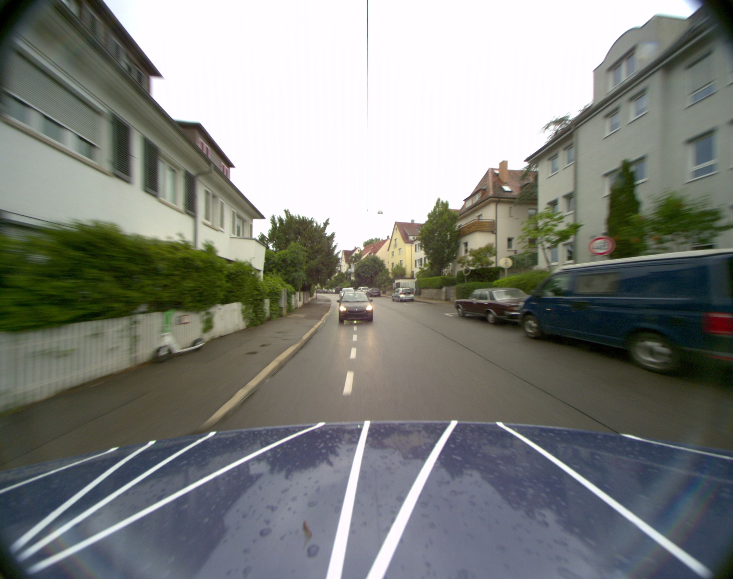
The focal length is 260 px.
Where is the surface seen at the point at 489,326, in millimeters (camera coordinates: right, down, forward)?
(4864, 1369, 10334)

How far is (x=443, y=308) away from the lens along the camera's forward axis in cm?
1784

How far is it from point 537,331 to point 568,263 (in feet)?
35.1

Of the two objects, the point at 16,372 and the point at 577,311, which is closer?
the point at 16,372

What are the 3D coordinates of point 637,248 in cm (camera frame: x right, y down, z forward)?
(991, -160, 947)

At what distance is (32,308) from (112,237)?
1781 millimetres

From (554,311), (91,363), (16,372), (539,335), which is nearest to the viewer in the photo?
(16,372)

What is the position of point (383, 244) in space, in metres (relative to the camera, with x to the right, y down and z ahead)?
(4.66, -14.60, 78.59)

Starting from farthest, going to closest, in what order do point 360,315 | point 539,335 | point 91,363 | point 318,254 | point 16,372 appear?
point 318,254 > point 360,315 > point 539,335 > point 91,363 > point 16,372

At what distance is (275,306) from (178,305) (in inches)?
274

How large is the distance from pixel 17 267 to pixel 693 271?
32.0ft

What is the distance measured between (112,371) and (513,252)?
28.8 meters

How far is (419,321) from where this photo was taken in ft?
41.0

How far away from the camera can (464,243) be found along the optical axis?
1091 inches

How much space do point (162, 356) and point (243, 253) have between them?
30.5 feet

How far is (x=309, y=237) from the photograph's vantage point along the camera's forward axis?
24448mm

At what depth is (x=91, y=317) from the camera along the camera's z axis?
161 inches

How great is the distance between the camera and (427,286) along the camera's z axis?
2941cm

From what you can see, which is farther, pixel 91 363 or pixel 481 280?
pixel 481 280

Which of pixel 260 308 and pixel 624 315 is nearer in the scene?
pixel 624 315

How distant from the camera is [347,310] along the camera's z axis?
11.9 m

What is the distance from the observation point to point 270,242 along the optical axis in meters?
25.7

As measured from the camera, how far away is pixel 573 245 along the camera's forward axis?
48.2 ft
